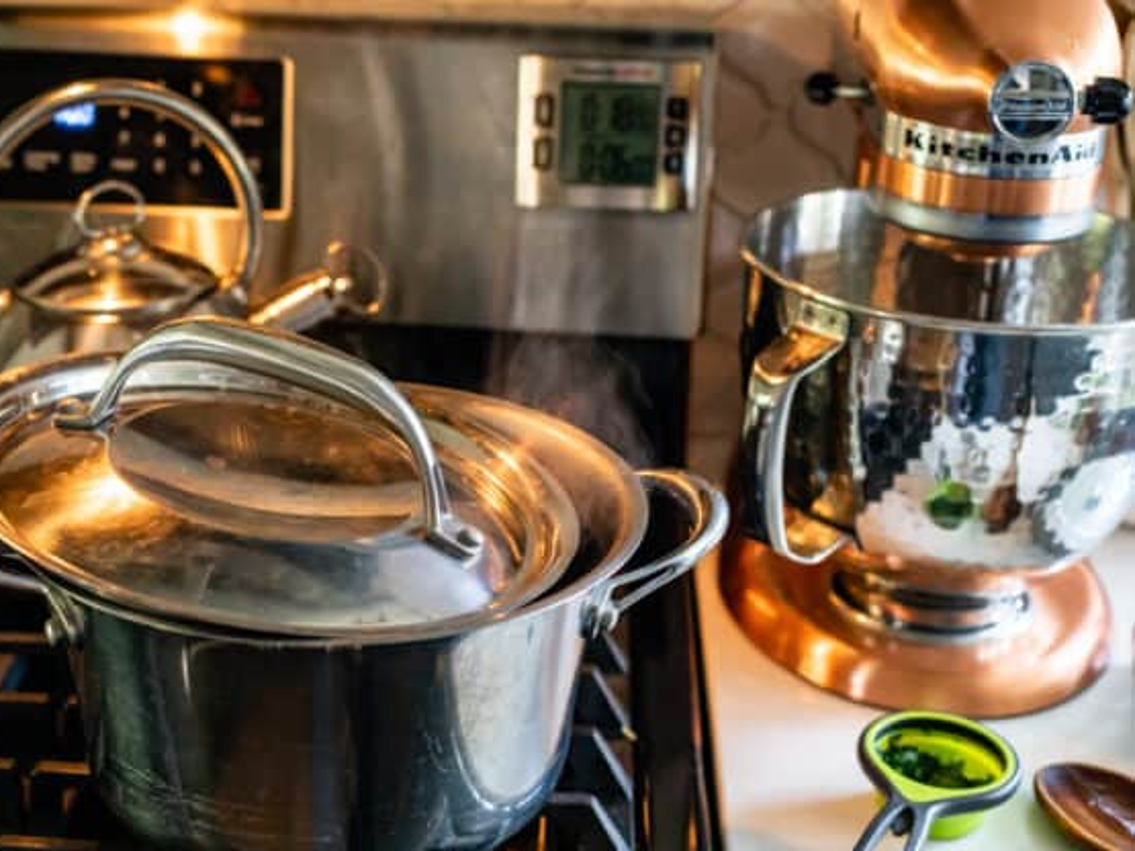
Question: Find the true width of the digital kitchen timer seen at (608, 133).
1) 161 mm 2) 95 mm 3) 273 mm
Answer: 2)

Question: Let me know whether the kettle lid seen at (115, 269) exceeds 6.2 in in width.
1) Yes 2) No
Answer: 2)

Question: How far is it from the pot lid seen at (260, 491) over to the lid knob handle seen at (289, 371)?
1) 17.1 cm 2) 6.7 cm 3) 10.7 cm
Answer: 2)

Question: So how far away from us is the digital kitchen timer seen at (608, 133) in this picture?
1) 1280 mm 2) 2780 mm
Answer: 1)

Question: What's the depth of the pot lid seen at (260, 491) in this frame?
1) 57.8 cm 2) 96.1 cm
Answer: 2)

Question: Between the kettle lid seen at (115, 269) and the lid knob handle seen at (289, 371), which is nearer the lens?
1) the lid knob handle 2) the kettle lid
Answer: 1)

